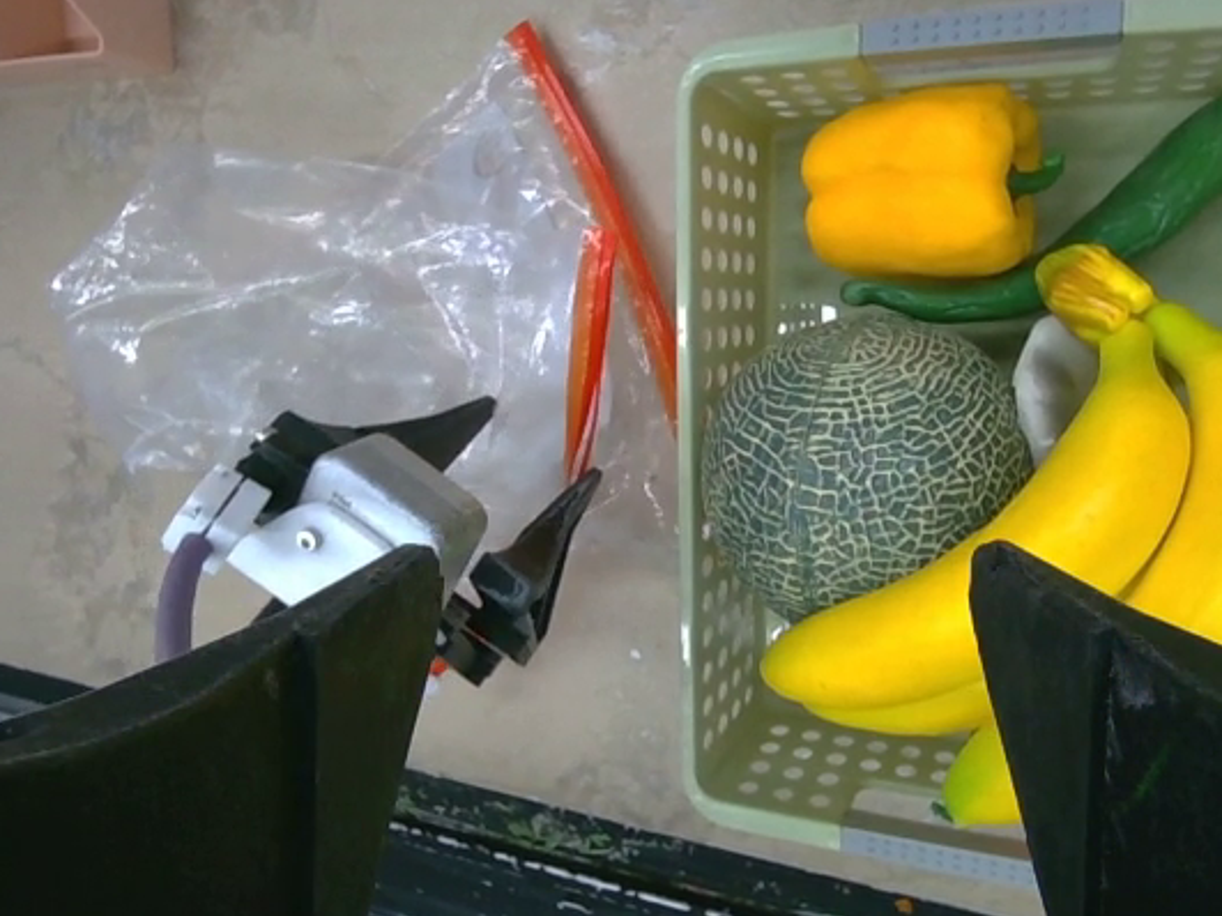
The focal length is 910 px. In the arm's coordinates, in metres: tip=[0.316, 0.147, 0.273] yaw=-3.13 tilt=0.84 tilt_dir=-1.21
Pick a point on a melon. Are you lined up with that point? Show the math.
Melon: pixel (864, 440)
Where the gripper would land if lowered straight down: (868, 462)
Gap right in the picture ≈ -0.002 m
Gap up in the picture ≈ 0.007 m
Picture right, in the arm's axes = (cos(yaw), sin(yaw)) = (cos(-3.13), sin(-3.13)) = (-1.000, -0.012)
Picture up, in the arm's axes = (-sin(yaw), cos(yaw)) = (0.012, -1.000)
Move = gap right * picture right + gap up * picture up = -0.002 * (-1.000, -0.012) + 0.007 * (0.012, -1.000) = (0.002, -0.007) m
Target = tip + move = (0.316, 0.147) + (0.002, -0.007) = (0.318, 0.140) m
Distance to move = sqrt(0.002^2 + (-0.007)^2) = 0.007 m
Lined up (within 0.02 m)? 0.007 < 0.02, so yes
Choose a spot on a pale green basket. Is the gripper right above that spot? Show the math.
Pale green basket: pixel (1114, 70)
Where the gripper would land if lowered straight down: (868, 462)
Gap right in the picture ≈ 0.067 m
Gap up in the picture ≈ 0.127 m
Picture right, in the arm's axes = (cos(yaw), sin(yaw)) = (cos(-3.13), sin(-3.13)) = (-1.000, -0.012)
Picture up, in the arm's axes = (-sin(yaw), cos(yaw)) = (0.012, -1.000)
Move = gap right * picture right + gap up * picture up = 0.067 * (-1.000, -0.012) + 0.127 * (0.012, -1.000) = (-0.065, -0.128) m
Target = tip + move = (0.316, 0.147) + (-0.065, -0.128) = (0.251, 0.019) m
Distance to move = sqrt((-0.065)^2 + (-0.128)^2) = 0.144 m
Lined up (within 0.02 m)? 0.144 >= 0.02, so no
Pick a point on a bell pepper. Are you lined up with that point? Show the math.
Bell pepper: pixel (919, 176)
Where the gripper would land if lowered straight down: (868, 462)
Gap right in the picture ≈ 0.006 m
Gap up in the picture ≈ 0.094 m
Picture right, in the arm's axes = (cos(yaw), sin(yaw)) = (cos(-3.13), sin(-3.13)) = (-1.000, -0.012)
Picture up, in the arm's axes = (-sin(yaw), cos(yaw)) = (0.012, -1.000)
Move = gap right * picture right + gap up * picture up = 0.006 * (-1.000, -0.012) + 0.094 * (0.012, -1.000) = (-0.005, -0.094) m
Target = tip + move = (0.316, 0.147) + (-0.005, -0.094) = (0.311, 0.053) m
Distance to move = sqrt((-0.005)^2 + (-0.094)^2) = 0.094 m
Lined up (within 0.02 m)? 0.094 >= 0.02, so no
